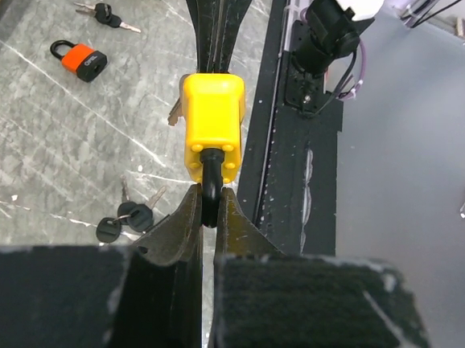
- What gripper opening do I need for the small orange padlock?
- 4.2 cm.
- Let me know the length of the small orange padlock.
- 7.7 cm.
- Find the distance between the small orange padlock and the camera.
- 41.8 cm.
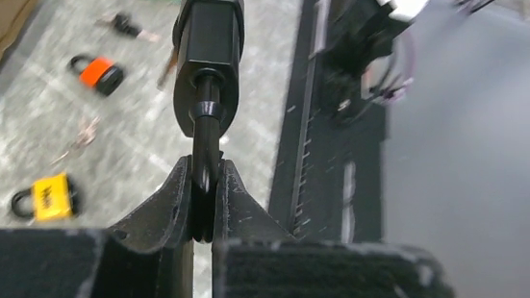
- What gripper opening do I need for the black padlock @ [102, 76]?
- 4.5 cm.
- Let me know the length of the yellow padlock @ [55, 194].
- 7.1 cm.
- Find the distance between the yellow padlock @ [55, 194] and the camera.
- 39.7 cm.
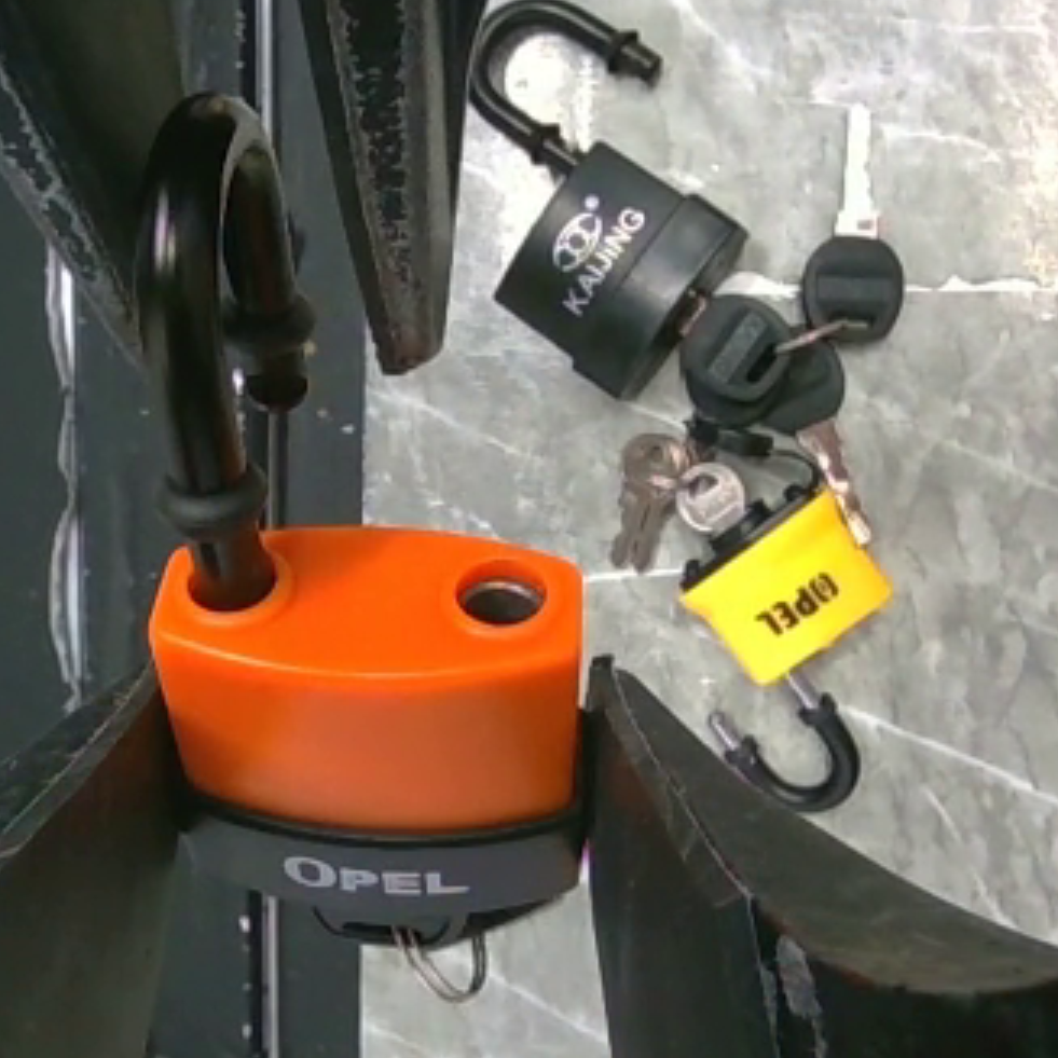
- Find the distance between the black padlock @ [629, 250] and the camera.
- 34.1 cm.
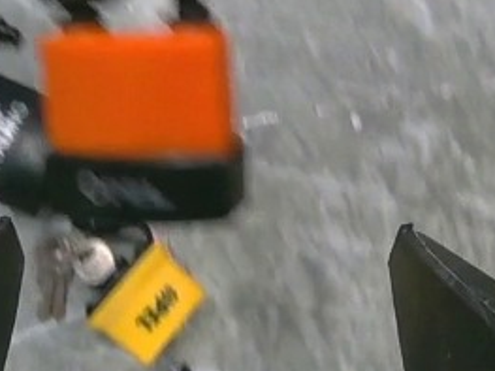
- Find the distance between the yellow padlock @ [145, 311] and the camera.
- 32.9 cm.
